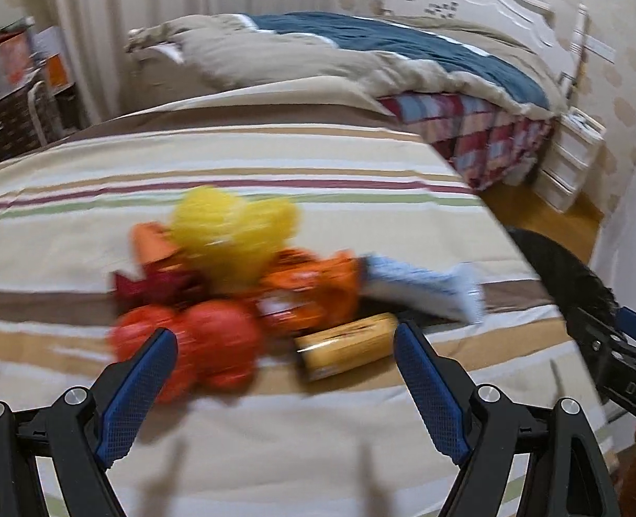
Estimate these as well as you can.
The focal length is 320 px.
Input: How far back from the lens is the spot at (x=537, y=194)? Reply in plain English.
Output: From the lens, the spot at (x=537, y=194) is about 157.4 cm away.
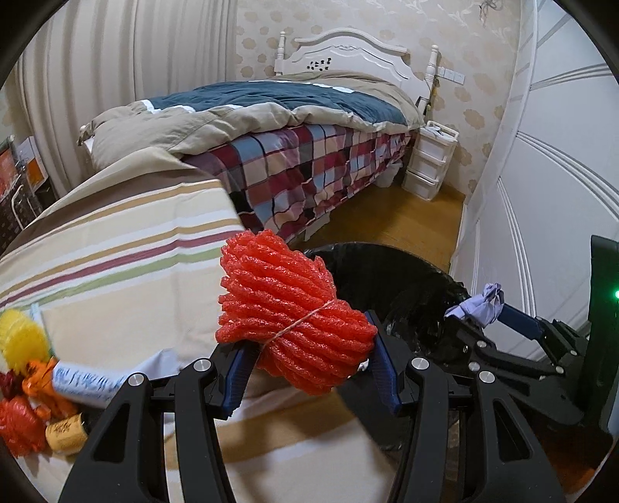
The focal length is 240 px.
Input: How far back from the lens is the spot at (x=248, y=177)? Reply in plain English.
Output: From the lens, the spot at (x=248, y=177) is about 49.7 cm away.
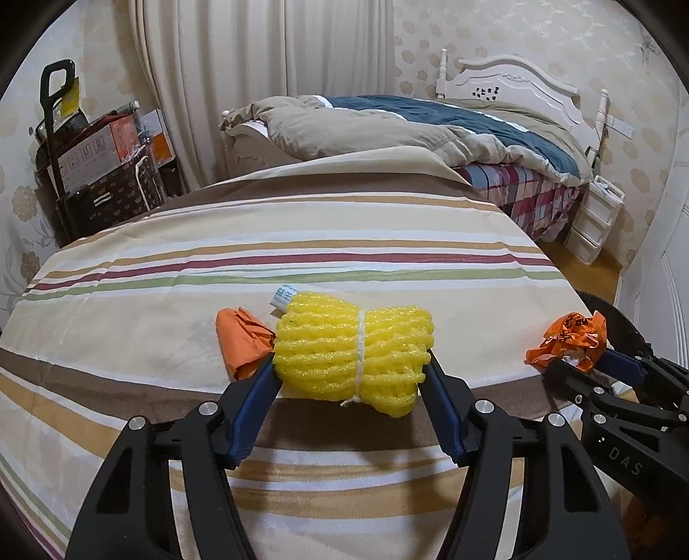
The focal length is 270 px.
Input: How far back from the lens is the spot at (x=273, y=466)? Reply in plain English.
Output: From the lens, the spot at (x=273, y=466) is about 10.5 cm away.
